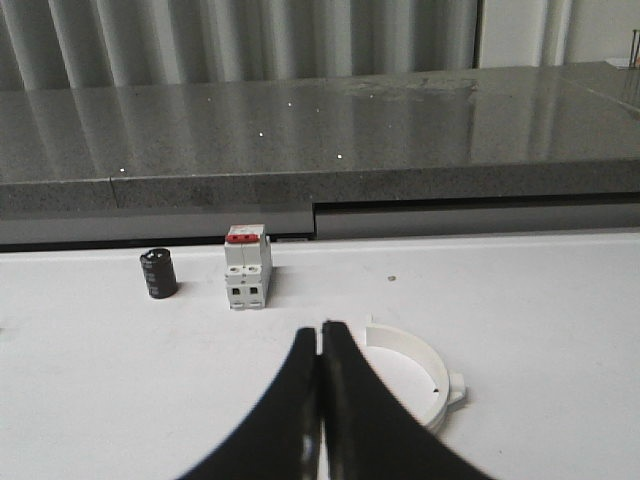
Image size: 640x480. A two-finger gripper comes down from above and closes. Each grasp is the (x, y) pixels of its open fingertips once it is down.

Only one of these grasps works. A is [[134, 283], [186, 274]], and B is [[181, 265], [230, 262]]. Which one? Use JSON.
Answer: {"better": "A", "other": "misses"}

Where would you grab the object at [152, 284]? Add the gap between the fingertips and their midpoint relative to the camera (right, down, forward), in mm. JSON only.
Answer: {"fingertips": [[135, 284], [185, 272]], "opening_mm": 51, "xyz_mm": [-166, 53, 524]}

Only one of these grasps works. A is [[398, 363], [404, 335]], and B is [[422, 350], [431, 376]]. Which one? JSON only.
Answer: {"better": "A", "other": "finger_hits_object"}

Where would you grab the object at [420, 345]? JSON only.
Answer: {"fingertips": [[393, 367], [448, 351]]}

